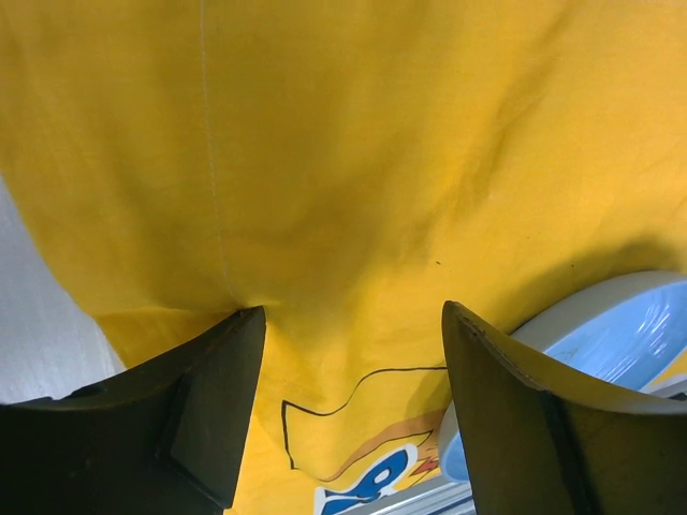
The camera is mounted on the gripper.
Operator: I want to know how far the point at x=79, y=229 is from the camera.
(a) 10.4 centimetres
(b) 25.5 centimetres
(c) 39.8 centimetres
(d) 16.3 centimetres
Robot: (a) 10.4 centimetres
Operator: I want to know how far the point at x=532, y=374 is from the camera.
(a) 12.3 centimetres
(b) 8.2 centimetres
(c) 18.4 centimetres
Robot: (b) 8.2 centimetres
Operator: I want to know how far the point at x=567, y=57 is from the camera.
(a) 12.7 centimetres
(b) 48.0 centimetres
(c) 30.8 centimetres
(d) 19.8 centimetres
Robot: (a) 12.7 centimetres
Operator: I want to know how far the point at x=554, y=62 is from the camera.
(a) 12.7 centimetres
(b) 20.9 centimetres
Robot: (a) 12.7 centimetres
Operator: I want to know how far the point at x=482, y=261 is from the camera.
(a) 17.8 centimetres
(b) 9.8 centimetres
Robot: (a) 17.8 centimetres
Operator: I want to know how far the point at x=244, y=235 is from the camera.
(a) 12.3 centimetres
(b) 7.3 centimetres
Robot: (a) 12.3 centimetres
